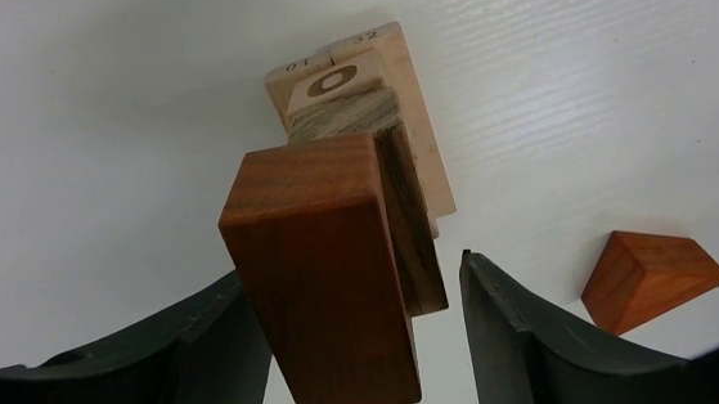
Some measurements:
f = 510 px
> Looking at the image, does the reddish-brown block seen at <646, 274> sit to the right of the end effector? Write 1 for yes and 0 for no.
1
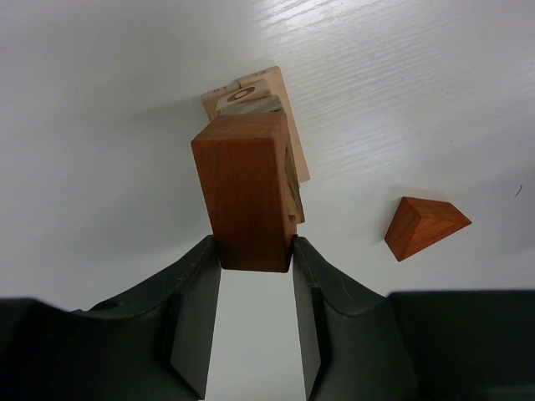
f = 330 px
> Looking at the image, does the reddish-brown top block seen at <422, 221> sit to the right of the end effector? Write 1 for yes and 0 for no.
1
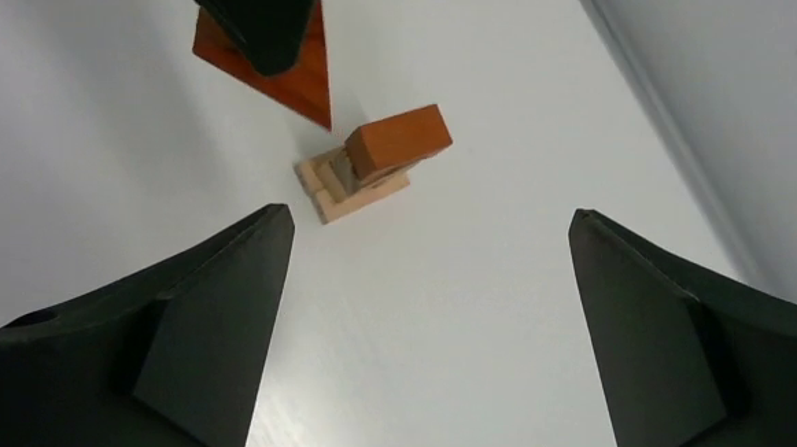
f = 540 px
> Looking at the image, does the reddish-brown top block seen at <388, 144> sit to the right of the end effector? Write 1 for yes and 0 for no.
0
